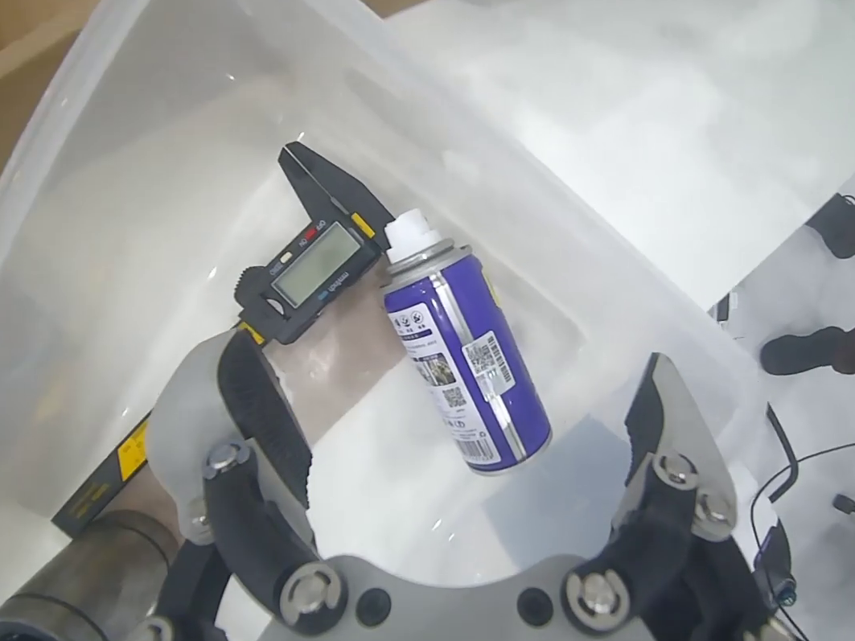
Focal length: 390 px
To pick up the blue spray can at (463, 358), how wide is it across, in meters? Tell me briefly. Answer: The blue spray can at (463, 358) measures 0.04 m across.
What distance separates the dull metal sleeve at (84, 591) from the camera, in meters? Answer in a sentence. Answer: Measured from the camera, the dull metal sleeve at (84, 591) is 0.15 m away.
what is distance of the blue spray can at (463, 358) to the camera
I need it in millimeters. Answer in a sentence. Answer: The camera sees the blue spray can at (463, 358) at a depth of 149 mm.
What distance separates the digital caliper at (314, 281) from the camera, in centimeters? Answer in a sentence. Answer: Measured from the camera, the digital caliper at (314, 281) is 17 cm away.
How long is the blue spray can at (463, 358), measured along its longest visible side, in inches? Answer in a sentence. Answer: In real life, the blue spray can at (463, 358) is about 4 in long.
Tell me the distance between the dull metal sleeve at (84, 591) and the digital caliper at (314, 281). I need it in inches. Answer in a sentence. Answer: The distance from the dull metal sleeve at (84, 591) to the digital caliper at (314, 281) is 6 in.
